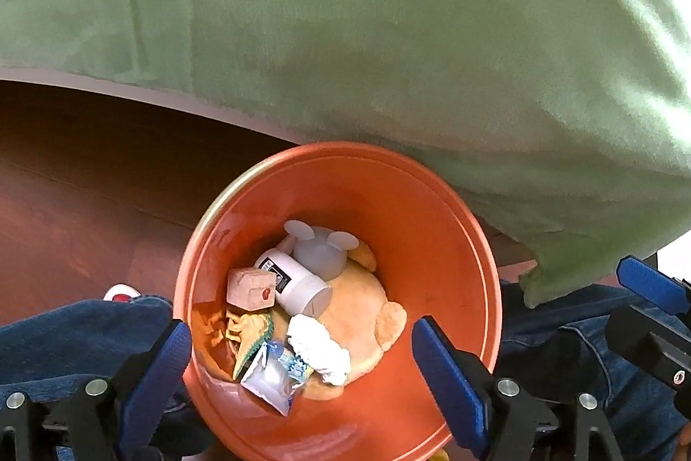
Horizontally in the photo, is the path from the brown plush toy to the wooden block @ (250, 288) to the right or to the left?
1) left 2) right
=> 1) left
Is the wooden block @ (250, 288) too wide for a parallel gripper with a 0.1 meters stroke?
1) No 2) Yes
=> 1) No
